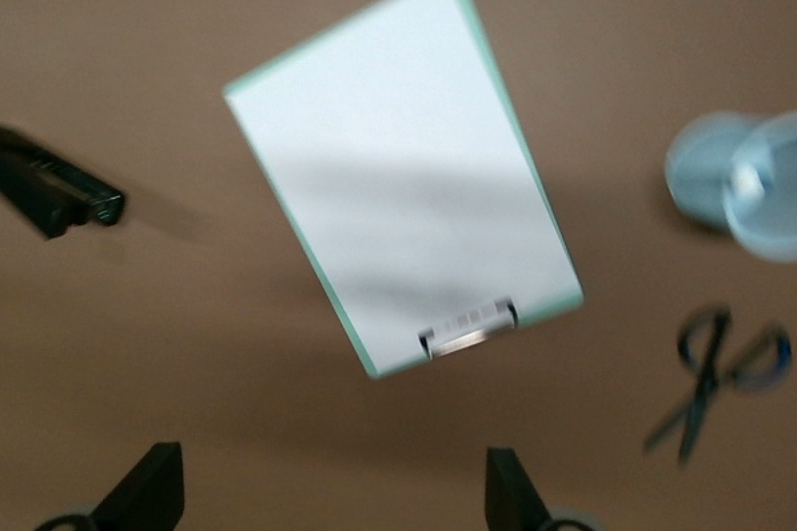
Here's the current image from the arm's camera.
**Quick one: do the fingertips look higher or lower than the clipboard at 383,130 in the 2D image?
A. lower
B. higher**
A.

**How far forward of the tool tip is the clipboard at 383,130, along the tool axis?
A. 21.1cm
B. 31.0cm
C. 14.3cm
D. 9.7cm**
B.

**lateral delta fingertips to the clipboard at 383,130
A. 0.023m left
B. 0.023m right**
B.

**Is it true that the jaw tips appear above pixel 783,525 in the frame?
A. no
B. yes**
B.

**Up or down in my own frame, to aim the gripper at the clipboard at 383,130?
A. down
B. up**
B.

